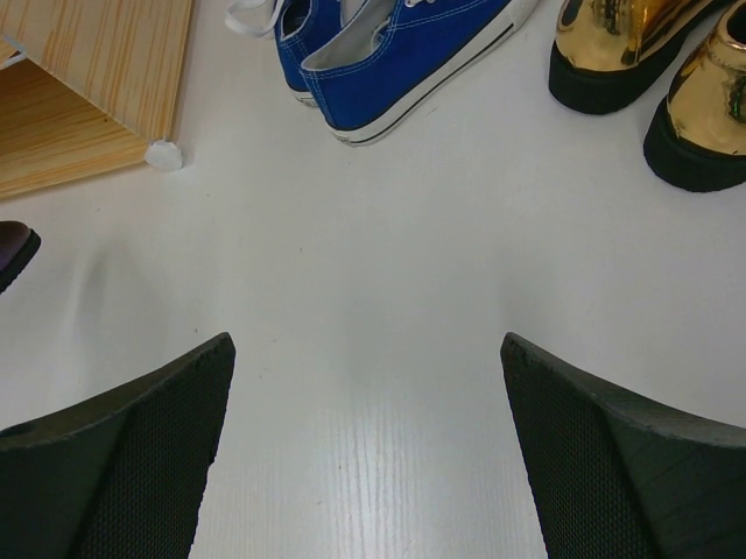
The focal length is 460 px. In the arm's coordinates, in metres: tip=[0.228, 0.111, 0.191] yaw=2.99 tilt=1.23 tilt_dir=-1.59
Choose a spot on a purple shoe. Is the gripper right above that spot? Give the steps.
Purple shoe: at (19, 241)
Where the gripper would land: (460, 396)
Offset right in the image ~ -0.303 m
Offset up in the image ~ 0.115 m
Image right, in the arm's axes = (cos(yaw), sin(yaw)) = (cos(2.99), sin(2.99)) = (-0.989, 0.151)
Image up, in the arm's axes = (-sin(yaw), cos(yaw)) = (-0.151, -0.989)
Move = offset right * image right + offset up * image up = -0.303 * (-0.989, 0.151) + 0.115 * (-0.151, -0.989) = (0.282, -0.159) m
Goal = tip + move = (0.228, 0.111) + (0.282, -0.159) = (0.510, -0.048) m
Length of the move = sqrt(0.282**2 + (-0.159)**2) = 0.324 m
Lined up (within 0.02 m)? 0.324 >= 0.02, so no
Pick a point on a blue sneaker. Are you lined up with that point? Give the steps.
Blue sneaker: at (400, 49)
Where the gripper would land: (460, 396)
Offset right in the image ~ -0.019 m
Offset up in the image ~ 0.262 m
Image right, in the arm's axes = (cos(yaw), sin(yaw)) = (cos(2.99), sin(2.99)) = (-0.989, 0.151)
Image up, in the arm's axes = (-sin(yaw), cos(yaw)) = (-0.151, -0.989)
Move = offset right * image right + offset up * image up = -0.019 * (-0.989, 0.151) + 0.262 * (-0.151, -0.989) = (-0.021, -0.262) m
Goal = tip + move = (0.228, 0.111) + (-0.021, -0.262) = (0.207, -0.151) m
Length of the move = sqrt((-0.021)**2 + (-0.262)**2) = 0.263 m
Lined up (within 0.02 m)? 0.263 >= 0.02, so no
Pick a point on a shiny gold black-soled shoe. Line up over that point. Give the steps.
Shiny gold black-soled shoe: at (614, 46)
Where the gripper would land: (460, 396)
Offset right in the image ~ 0.124 m
Offset up in the image ~ 0.209 m
Image right, in the arm's axes = (cos(yaw), sin(yaw)) = (cos(2.99), sin(2.99)) = (-0.989, 0.151)
Image up, in the arm's axes = (-sin(yaw), cos(yaw)) = (-0.151, -0.989)
Move = offset right * image right + offset up * image up = 0.124 * (-0.989, 0.151) + 0.209 * (-0.151, -0.989) = (-0.154, -0.188) m
Goal = tip + move = (0.228, 0.111) + (-0.154, -0.188) = (0.074, -0.077) m
Length of the move = sqrt((-0.154)**2 + (-0.188)**2) = 0.243 m
Lined up before the move (within 0.02 m)? 0.243 >= 0.02, so no
